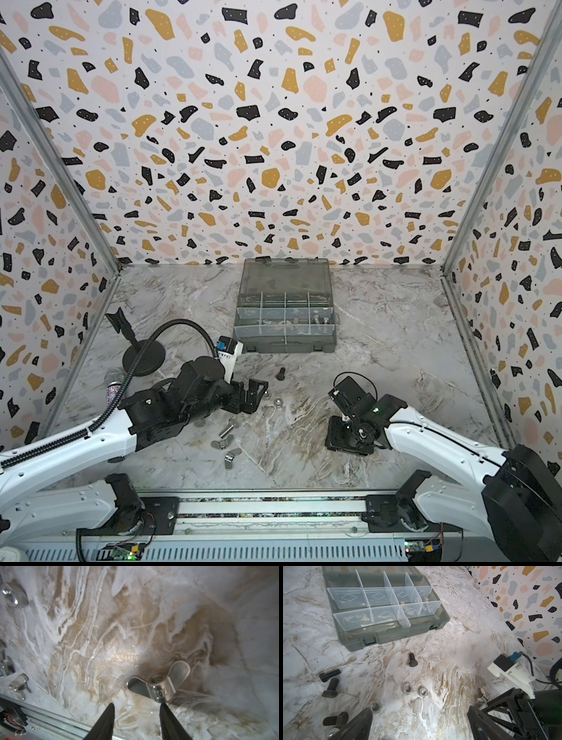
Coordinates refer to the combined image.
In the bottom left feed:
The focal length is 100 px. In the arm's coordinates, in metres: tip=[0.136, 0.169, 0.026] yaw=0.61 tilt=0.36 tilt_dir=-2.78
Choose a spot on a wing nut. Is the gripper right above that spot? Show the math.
Wing nut: at (160, 685)
Where the gripper would land: (143, 695)
Error right in the picture ≈ 0.018 m
Error up in the picture ≈ 0.030 m
Picture right, in the arm's axes = (cos(yaw), sin(yaw)) = (cos(0.61), sin(0.61)) = (0.820, 0.573)
Picture up, in the arm's axes = (-sin(yaw), cos(yaw)) = (-0.573, 0.820)
Move = error right × picture right + error up × picture up = 0.018 × (0.820, 0.573) + 0.030 × (-0.573, 0.820) = (-0.002, 0.035) m
New position = tip + move = (0.136, 0.169) + (-0.002, 0.035) = (0.134, 0.204) m
Distance to move = √((-0.002)² + 0.035²) = 0.035 m
Lined up (within 0.02 m)? 0.035 ≥ 0.02, so no
